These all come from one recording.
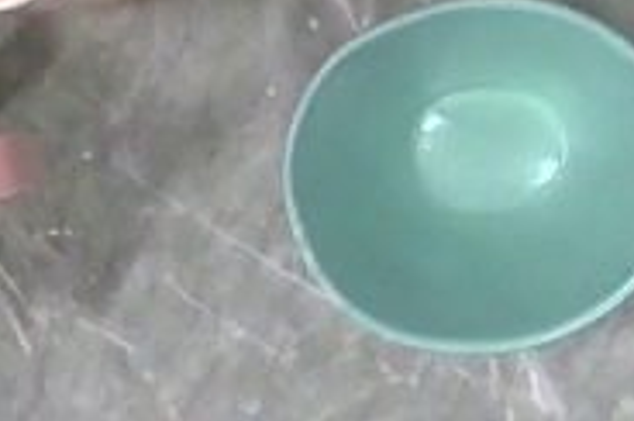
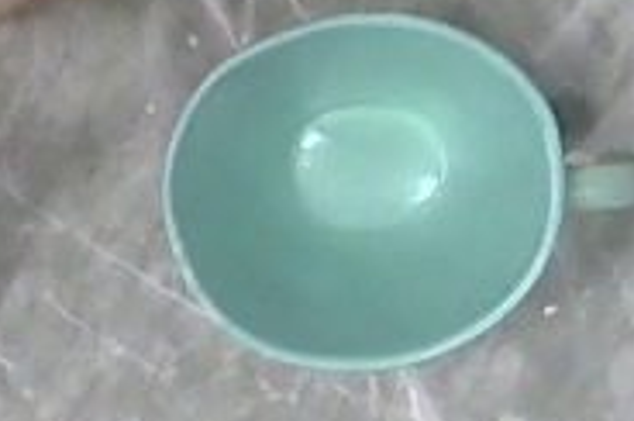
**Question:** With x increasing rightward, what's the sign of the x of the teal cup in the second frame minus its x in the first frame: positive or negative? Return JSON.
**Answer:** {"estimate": "negative"}

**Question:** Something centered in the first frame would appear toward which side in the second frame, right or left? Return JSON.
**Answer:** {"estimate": "left"}

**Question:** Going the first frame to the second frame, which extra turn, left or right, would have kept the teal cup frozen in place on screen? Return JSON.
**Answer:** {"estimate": "left"}

